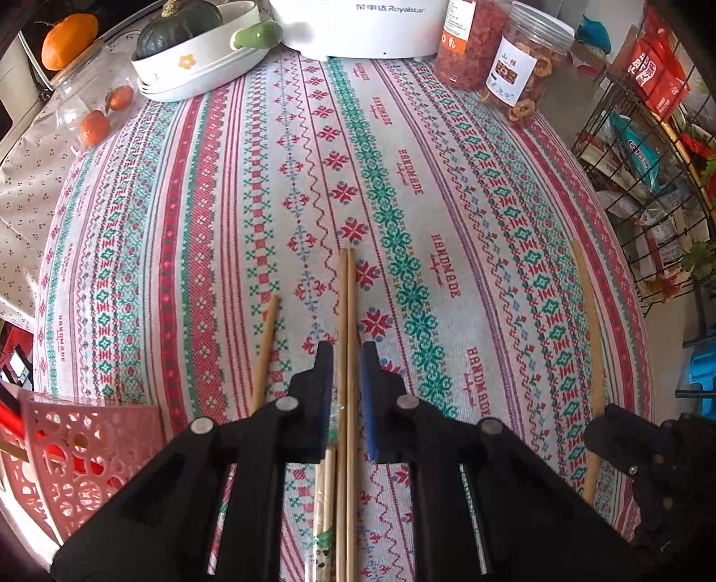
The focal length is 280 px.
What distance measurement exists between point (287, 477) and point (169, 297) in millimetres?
127

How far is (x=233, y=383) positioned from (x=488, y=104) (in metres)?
0.306

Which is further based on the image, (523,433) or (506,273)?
(506,273)

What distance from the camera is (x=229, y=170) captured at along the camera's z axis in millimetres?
177

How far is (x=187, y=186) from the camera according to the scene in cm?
17.4

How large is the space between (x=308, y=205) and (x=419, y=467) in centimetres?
15.2

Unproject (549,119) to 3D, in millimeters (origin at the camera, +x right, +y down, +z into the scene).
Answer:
(230, -183, 205)

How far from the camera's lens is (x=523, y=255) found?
0.154 metres

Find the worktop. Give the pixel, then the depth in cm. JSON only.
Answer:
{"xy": [448, 179], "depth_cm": 17.3}

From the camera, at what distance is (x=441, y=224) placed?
16.2 cm

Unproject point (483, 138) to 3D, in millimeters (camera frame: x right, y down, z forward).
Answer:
(116, -120, 188)

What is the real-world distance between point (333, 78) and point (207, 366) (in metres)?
0.263

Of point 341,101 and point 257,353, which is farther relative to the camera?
point 341,101

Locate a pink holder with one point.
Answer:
(85, 452)

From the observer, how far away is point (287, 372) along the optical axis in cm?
13.5

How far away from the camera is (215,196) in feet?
0.560

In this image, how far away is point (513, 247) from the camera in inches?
6.15

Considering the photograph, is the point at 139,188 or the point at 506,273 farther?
the point at 139,188

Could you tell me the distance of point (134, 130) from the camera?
20.5cm
